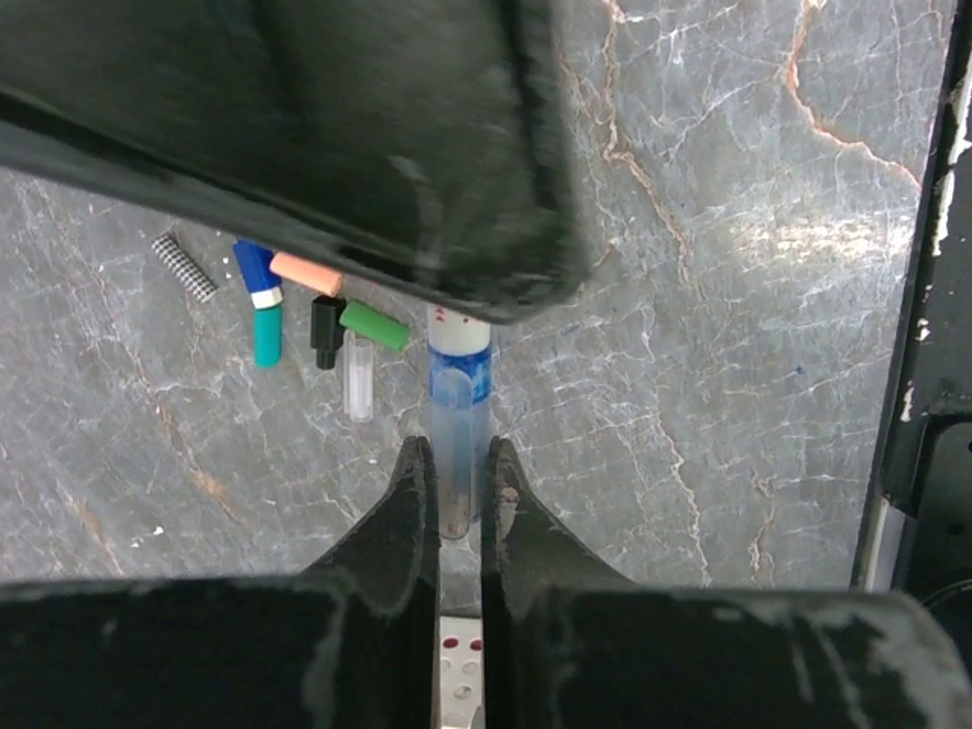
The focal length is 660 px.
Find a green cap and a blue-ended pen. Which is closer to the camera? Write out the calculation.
Green cap: at (362, 319), depth ≈ 29.6 cm
Blue-ended pen: at (447, 333), depth ≈ 11.2 cm
Compare the depths: 11.2 < 29.6
Closer to the camera: blue-ended pen
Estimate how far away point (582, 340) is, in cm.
28.7
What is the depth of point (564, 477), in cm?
31.6
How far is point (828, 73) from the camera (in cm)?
22.8
